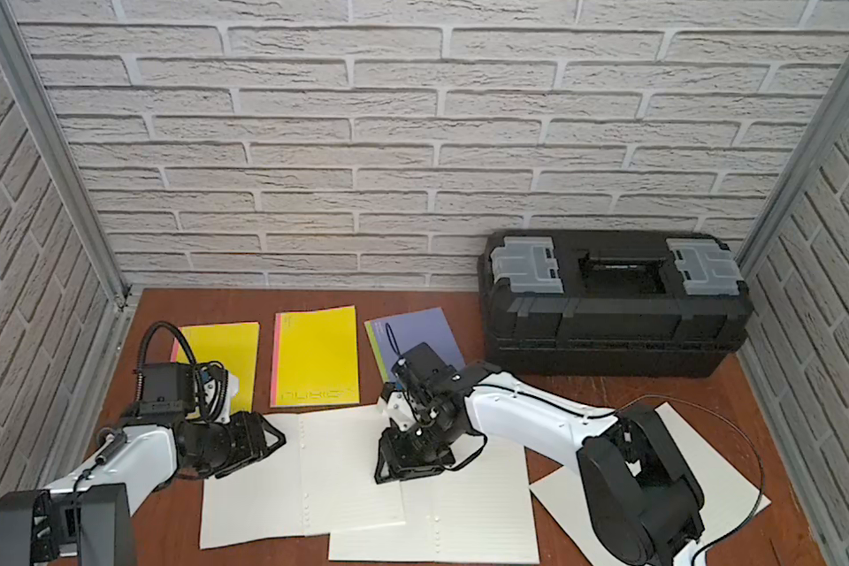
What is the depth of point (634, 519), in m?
0.573
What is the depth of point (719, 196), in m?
1.110
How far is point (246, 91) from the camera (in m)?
0.966
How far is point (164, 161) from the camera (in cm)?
105.9
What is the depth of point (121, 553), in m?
0.484
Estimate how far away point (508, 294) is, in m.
0.994
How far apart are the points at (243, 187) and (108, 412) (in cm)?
44.1
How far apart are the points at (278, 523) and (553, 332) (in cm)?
51.5
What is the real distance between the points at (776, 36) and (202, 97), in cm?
83.2
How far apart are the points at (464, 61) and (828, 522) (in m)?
0.893
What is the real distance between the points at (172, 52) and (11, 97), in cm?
24.4
